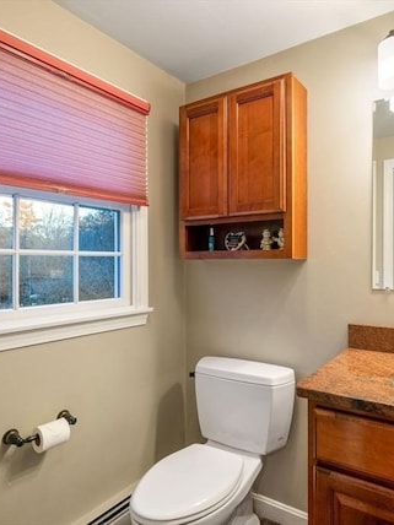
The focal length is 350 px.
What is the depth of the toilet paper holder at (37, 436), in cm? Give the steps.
Endpoints: (3, 445), (77, 418)
True span ≈ 29.1 cm
Span in the image = √((77 − 3)² + (445 − 418)²) = 79 px
Distance from the camera = focal length × true span ÷ span in the image = 350 × 29.1 ÷ 79 = 128.9 cm
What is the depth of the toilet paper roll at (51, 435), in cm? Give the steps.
Endpoints: (32, 444), (70, 425)
True span ≈ 16.4 cm
Span in the image = √((70 − 32)² + (444 − 425)²) = 42 px
Distance from the camera = focal length × true span ÷ span in the image = 350 × 16.4 ÷ 42 = 136.7 cm
